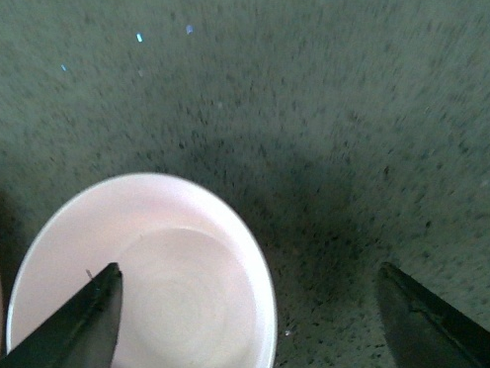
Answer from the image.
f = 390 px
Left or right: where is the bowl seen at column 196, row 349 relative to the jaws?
left
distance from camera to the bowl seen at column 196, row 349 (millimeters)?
186
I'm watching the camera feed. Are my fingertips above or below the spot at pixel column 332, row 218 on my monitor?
below
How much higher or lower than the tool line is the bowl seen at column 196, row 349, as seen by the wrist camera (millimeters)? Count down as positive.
91
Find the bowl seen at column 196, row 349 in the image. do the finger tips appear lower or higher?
higher
